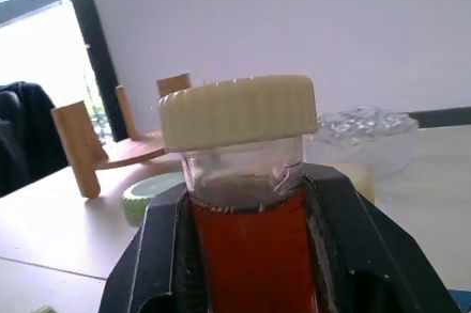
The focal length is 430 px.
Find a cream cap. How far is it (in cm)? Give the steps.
Position in the image: (266, 108)
Opposite edges: (162, 121), (313, 102)
Size in the image = sqrt((313 - 162)^2 + (121 - 102)^2) = 152 px
Physical size: about 2.8 cm
Distance from the camera = focal length * physical size / size in the image = 430 * 2.8 / 152 = 7.9 cm
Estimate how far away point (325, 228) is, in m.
0.073
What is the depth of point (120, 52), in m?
0.942
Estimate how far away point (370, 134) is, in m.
0.430
